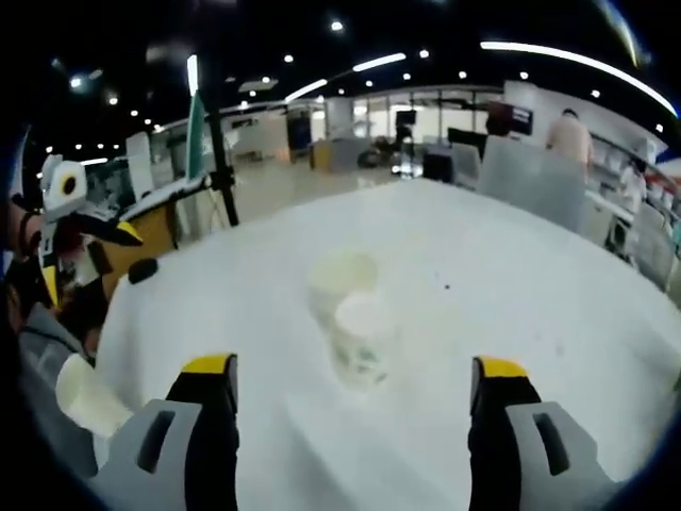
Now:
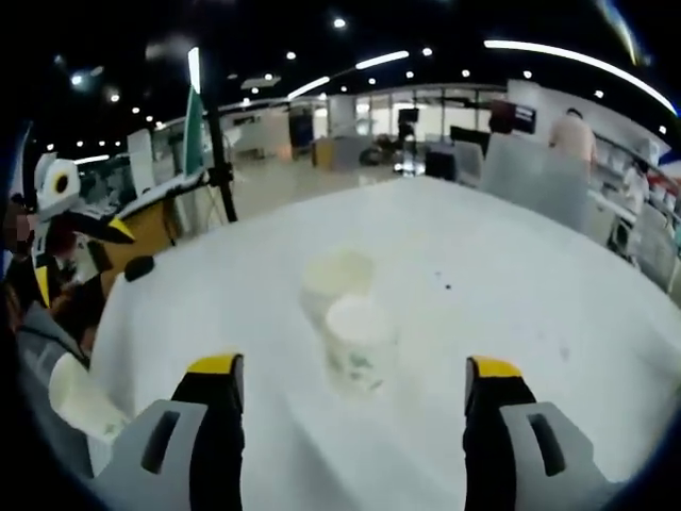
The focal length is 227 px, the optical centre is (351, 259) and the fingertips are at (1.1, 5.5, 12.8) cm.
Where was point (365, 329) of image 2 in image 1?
[372, 325]
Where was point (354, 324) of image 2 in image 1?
[362, 319]
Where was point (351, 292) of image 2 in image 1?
[357, 290]
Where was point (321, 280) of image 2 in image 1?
[327, 280]
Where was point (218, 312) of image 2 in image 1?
[225, 313]
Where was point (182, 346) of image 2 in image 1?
[186, 346]
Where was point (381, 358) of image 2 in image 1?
[387, 352]
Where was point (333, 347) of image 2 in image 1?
[341, 342]
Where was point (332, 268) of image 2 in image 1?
[338, 269]
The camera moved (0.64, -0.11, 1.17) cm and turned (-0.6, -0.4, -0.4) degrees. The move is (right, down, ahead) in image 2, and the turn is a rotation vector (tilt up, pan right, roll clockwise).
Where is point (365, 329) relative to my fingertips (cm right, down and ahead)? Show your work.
Same point in image 1: (372, 325)
Lens distortion: small
Without the rotation = (372, 325) rotated by (0.6, 0.4, 0.4) degrees = (373, 323)
Shift in x = 373 − 365 = 8 px, too small to triangulate
Depth by eye ≈ 15.1 cm
Right of the camera ≈ 1.0 cm
Down from the camera ≈ 4.9 cm
From the fingertips = (right, down, depth) − fingertips = (1.0, 4.9, 15.1) − (1.1, 5.5, 12.8) = (-0.1, -0.6, 2.3) cm
Would closing now pinch that exact spot? no
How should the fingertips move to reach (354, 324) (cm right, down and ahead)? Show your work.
Same point in image 1: (362, 319)
Lens distortion: small
Without the rotation = (362, 319) rotated by (0.6, 0.4, 0.4) degrees = (363, 317)
Shift in x = 363 − 354 = 9 px, too small to triangulate
Depth by eye ≈ 15.4 cm
Right of the camera ≈ 0.2 cm
Down from the camera ≈ 4.6 cm
From the fingertips = (right, down, depth) − fingertips = (0.2, 4.6, 15.4) − (1.1, 5.5, 12.8) = (-0.9, -0.9, 2.6) cm
Would closing now pinch that exact spot? no
